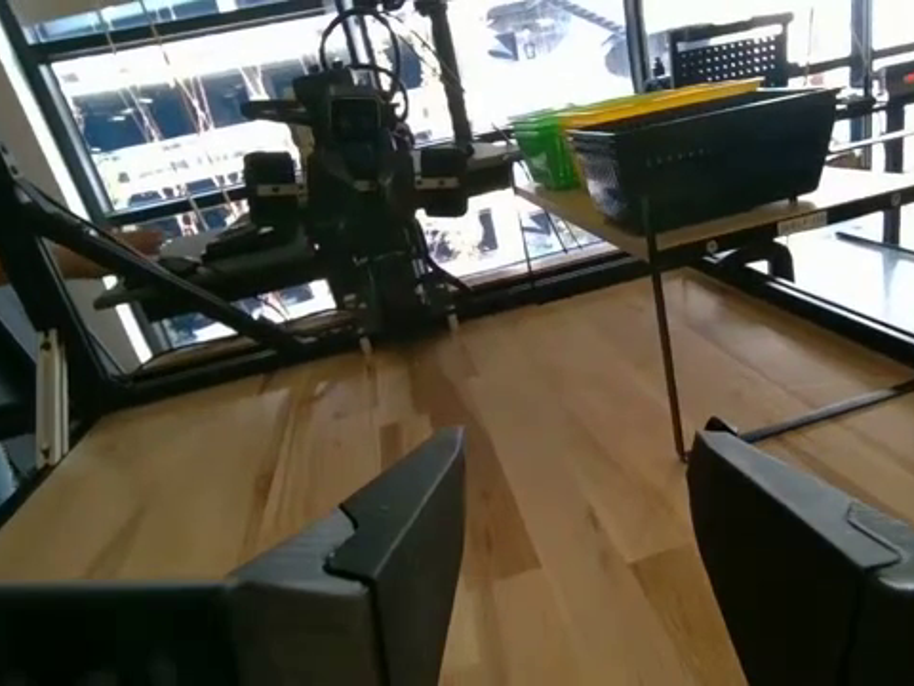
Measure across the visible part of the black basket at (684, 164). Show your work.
Real span ≈ 6.4 cm
Opposite edges: (702, 110), (724, 215)
Apparent span = √((724 − 702)² + (215 − 110)²) = 107 px
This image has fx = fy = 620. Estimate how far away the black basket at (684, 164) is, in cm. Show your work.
Depth = focal length × real span / apparent span = 620 × 6.4 / 107 = 37.1 cm
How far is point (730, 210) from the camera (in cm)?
38.4
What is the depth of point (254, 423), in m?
0.60
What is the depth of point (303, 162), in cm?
58.0
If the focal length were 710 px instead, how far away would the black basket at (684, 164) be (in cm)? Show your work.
Depth = focal length × real span / apparent span = 710 × 6.4 / 107 = 42.5 cm
